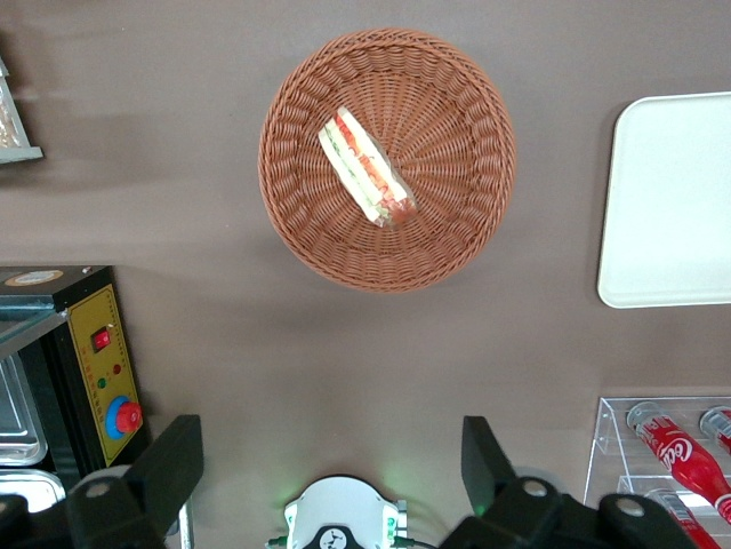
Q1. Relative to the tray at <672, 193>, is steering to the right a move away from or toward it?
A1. toward

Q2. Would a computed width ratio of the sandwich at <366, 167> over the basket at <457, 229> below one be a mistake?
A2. no

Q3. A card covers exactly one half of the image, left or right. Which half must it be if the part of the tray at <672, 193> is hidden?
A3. right

